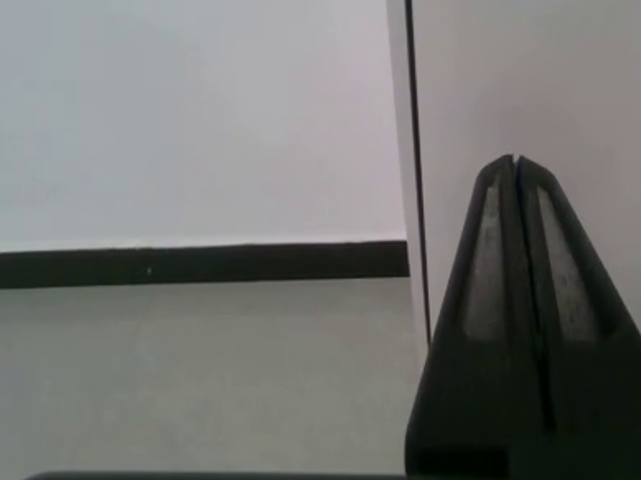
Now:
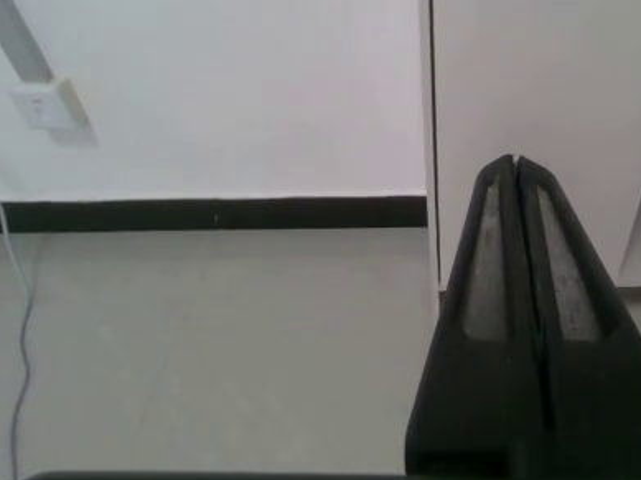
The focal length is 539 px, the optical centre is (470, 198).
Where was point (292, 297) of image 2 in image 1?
[238, 380]
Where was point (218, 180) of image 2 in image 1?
[145, 225]
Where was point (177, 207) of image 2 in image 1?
[95, 258]
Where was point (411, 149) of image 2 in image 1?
[393, 184]
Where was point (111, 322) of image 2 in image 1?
out of view
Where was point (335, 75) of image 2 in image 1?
[286, 90]
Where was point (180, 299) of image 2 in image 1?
[92, 383]
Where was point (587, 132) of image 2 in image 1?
out of view
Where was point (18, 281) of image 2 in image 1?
out of view
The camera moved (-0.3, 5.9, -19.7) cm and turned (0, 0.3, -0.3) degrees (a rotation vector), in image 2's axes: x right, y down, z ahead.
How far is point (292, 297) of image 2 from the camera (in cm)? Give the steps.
Match in image 1: (238, 380)
Lens distortion: small
With the camera's turn undone = (238, 380) rotated by (0, -0.3, 0.3) degrees = (234, 379)
Disparity in y = 379 - 297 = 82 px
Pixels from centre = 379 - 198 = 181 px
Depth = (focal length * move down - pixels from centre * move ahead) / disparity = (539 * 5.9 - 181 * (-19.7)) / 82 = (3180.1 - (-3565.7)) / 82 = 6745.8 / 82 = 82.3 cm
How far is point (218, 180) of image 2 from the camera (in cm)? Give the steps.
Match in image 1: (145, 225)
Lens distortion: small
With the camera's turn undone = (145, 225) rotated by (0, -0.3, 0.3) degrees = (141, 223)
Disparity in x = 141 - 218 = -77 px
Pixels from centre = 141 - 470 = -329 px
Depth = (focal length * move right - pixels from centre * move ahead) / disparity = (539 * (-0.3) - (-329) * (-19.7)) / (-77) = (-161.7 - 6481.3) / (-77) = -6643 / (-77) = 86.3 cm
